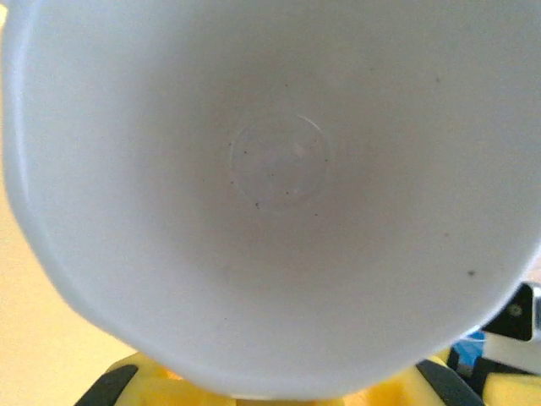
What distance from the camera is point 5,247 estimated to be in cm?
23.4

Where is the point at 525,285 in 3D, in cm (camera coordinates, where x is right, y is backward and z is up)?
(18.4, -23.8, -6.0)

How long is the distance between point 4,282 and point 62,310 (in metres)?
0.053

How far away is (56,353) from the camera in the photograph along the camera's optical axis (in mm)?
264

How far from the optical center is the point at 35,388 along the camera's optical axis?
0.249m

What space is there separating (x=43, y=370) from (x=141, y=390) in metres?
0.271

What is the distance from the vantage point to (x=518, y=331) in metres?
0.235

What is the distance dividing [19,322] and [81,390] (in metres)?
0.088

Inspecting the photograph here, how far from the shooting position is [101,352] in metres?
0.305

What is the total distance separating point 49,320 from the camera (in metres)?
0.261

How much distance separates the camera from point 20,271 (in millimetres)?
243

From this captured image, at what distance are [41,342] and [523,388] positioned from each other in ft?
1.037

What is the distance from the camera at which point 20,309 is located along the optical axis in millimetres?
242

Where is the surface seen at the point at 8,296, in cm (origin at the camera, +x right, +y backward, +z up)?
(-18.7, -23.5, -6.7)

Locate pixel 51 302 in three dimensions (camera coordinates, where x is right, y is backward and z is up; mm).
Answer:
(-176, -263, -80)

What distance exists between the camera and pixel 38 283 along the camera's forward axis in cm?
25.4
